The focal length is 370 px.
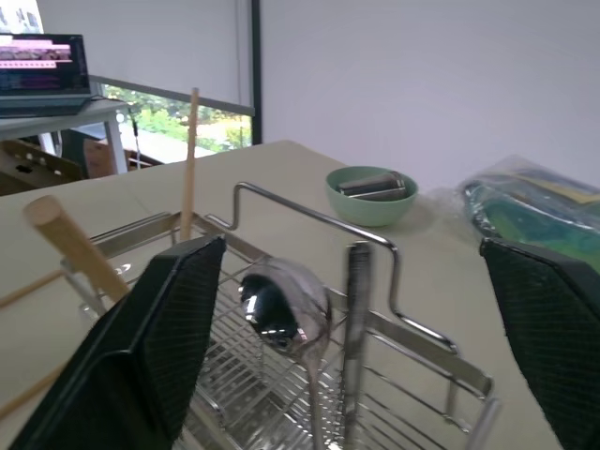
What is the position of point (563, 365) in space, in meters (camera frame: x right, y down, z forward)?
(0.051, 0.027, 0.069)

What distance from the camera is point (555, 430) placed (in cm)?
7.2

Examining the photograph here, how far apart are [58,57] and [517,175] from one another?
139.0 cm

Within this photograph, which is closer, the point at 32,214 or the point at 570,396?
the point at 570,396

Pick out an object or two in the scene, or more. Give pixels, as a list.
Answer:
- metal spoon (282,304)
- loop handle (309,211)

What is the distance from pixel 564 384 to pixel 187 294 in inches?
2.94

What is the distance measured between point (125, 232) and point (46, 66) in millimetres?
1332

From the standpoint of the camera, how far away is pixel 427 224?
517mm

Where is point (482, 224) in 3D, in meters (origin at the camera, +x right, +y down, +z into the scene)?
(0.244, 0.000, 0.479)

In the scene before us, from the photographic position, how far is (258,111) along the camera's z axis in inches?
44.29

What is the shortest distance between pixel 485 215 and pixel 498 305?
43.5cm

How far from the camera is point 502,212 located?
0.473 metres

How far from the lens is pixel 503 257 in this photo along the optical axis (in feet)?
0.296

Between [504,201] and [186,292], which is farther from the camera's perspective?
[504,201]

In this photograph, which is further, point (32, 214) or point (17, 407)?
point (17, 407)

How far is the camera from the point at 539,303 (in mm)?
76

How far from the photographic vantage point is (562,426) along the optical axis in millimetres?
70

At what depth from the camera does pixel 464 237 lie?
480mm
